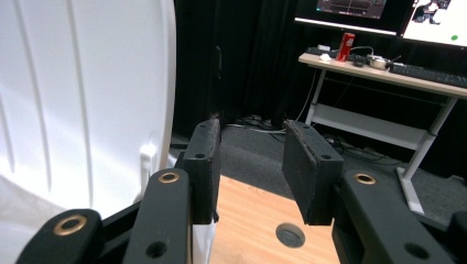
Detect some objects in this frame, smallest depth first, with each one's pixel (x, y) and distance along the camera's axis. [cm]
- black keyboard: [411, 70]; 120.5 cm
- red soda can: [347, 40]; 122.0 cm
- computer monitor: [443, 22]; 123.4 cm
- black keyboard: [313, 51]; 138.9 cm
- desk with metal legs: [420, 141]; 151.3 cm
- white plastic panel: [398, 134]; 156.0 cm
- black curtain: [447, 155]; 164.9 cm
- black curtain: [273, 64]; 193.4 cm

